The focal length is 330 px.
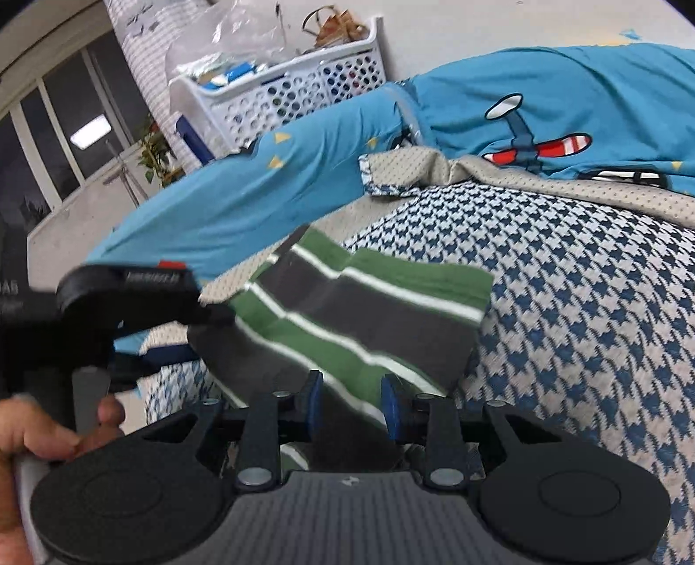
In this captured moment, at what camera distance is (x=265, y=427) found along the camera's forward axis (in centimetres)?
7.3

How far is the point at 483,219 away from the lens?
1.036 feet

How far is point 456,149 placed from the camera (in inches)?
17.69

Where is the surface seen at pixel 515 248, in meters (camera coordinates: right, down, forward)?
(0.146, -0.032, 0.260)

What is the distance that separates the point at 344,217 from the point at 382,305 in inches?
10.08

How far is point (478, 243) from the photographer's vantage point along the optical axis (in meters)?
0.287

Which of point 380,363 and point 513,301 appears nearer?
point 380,363

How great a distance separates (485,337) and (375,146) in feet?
1.152

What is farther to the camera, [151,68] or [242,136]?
[151,68]

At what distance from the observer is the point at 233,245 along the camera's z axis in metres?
0.403

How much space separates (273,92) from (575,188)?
1.501ft

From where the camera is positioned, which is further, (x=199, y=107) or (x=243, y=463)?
(x=199, y=107)

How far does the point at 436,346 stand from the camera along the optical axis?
0.178 meters

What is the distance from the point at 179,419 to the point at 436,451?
2.57 inches

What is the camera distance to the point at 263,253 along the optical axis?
0.409 metres

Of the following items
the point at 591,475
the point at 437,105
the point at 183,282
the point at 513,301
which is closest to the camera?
the point at 591,475

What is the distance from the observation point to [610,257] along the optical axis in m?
0.198

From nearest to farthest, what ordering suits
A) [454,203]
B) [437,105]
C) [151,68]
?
[454,203], [437,105], [151,68]

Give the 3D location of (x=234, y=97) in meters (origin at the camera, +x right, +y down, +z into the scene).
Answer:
(-0.177, -0.294, 0.438)

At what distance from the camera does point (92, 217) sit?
1818mm

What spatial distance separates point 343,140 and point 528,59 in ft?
0.921

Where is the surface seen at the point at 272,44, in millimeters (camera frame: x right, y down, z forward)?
(-131, -421, 455)

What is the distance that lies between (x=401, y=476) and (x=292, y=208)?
15.99 inches
